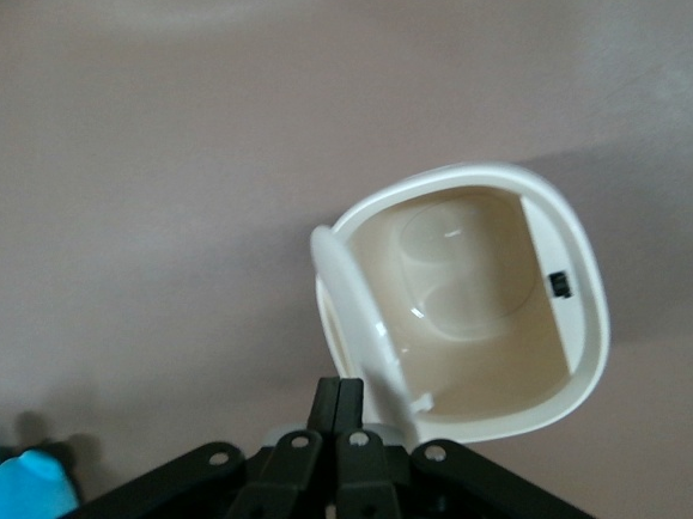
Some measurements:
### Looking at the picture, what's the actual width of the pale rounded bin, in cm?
13.1 cm

